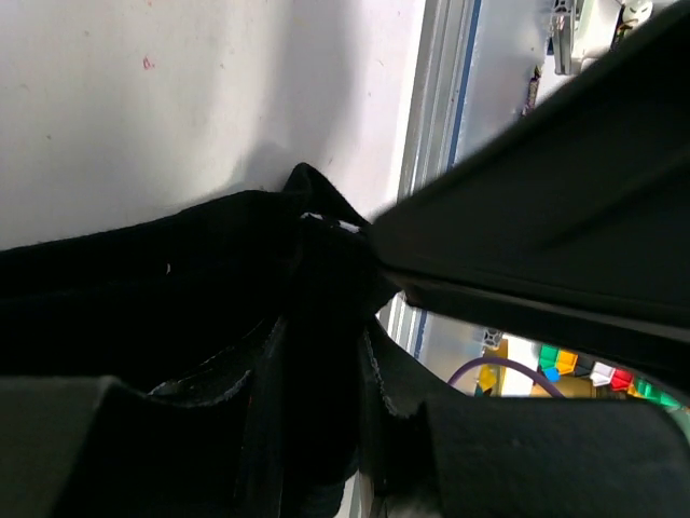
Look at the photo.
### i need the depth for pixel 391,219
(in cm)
Roughly 9.8 cm.

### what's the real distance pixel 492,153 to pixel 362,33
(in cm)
Roughly 9.7 cm.

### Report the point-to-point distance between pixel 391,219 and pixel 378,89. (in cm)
Roughly 10.8 cm.

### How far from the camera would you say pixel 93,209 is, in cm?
Roughly 8.4 cm.

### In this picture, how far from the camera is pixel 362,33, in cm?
Roughly 16.1 cm.

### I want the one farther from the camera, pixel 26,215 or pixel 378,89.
Pixel 378,89.

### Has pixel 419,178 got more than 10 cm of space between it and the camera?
Yes.

